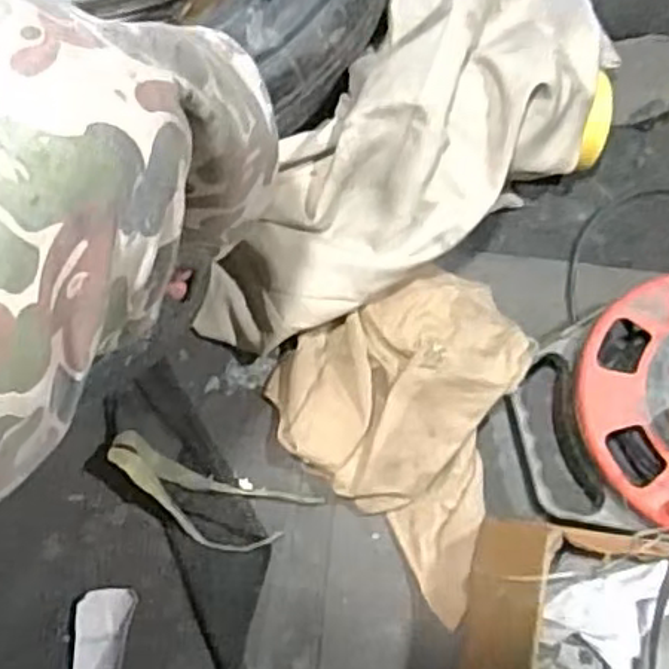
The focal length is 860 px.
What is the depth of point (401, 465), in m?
0.661
